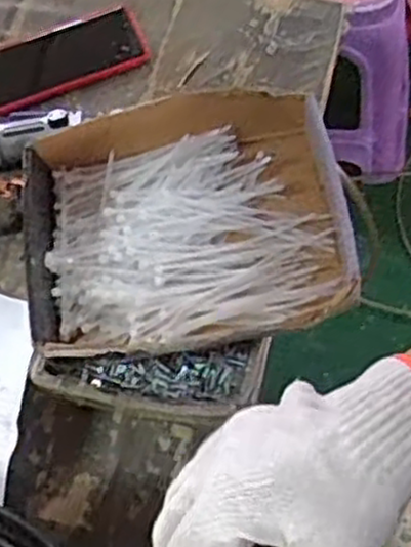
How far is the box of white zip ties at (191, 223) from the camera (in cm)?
64.7
